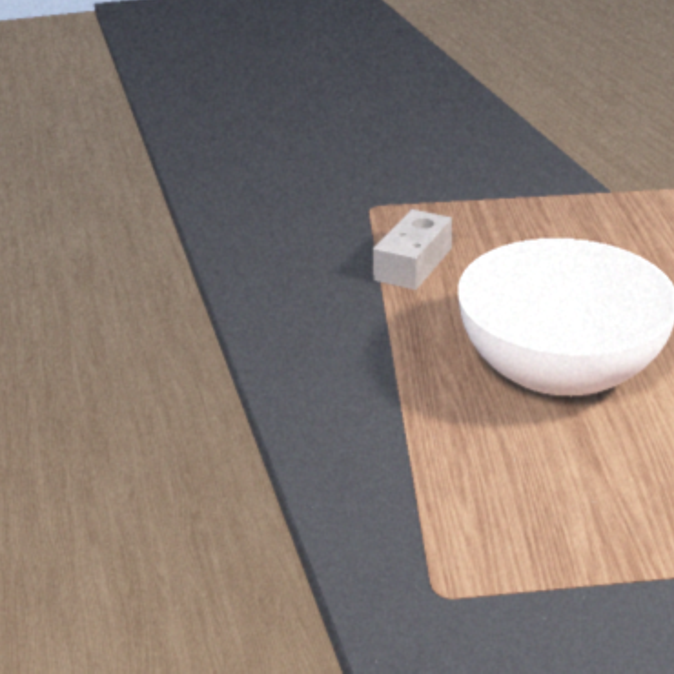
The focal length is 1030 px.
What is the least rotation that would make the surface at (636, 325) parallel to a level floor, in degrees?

51°.

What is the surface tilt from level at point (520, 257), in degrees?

82°.

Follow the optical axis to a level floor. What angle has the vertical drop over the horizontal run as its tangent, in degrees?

34°.

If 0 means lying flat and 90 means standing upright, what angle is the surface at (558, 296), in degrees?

51°.

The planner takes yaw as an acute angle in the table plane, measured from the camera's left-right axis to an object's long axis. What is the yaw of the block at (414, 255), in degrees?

62°.

